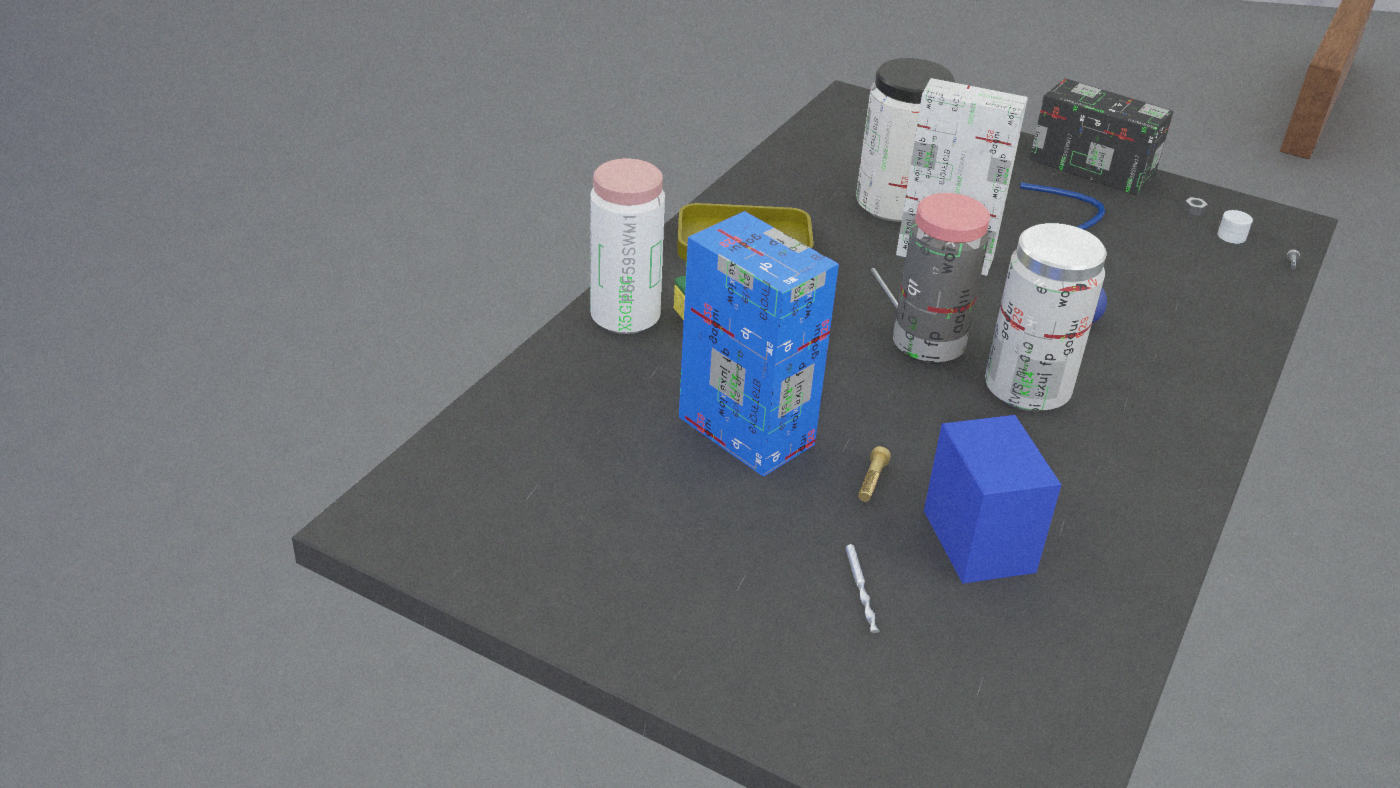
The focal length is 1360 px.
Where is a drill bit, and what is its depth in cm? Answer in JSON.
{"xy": [860, 585], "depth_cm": 96.2}
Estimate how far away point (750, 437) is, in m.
1.047
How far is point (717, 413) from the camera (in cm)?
106.7
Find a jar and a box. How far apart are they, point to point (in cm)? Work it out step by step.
Jar: at (941, 277), depth: about 112.6 cm
Box: at (963, 151), depth: about 123.9 cm
Gap in the image plane: about 13.1 cm
Depth gap = 123.9 - 112.6 = 11.3 cm
Distance = sqrt(gap in the image plane^2 + depth gap^2) = sqrt(13.1^2 + 11.3^2) = 17.3 cm
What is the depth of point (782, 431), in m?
1.043
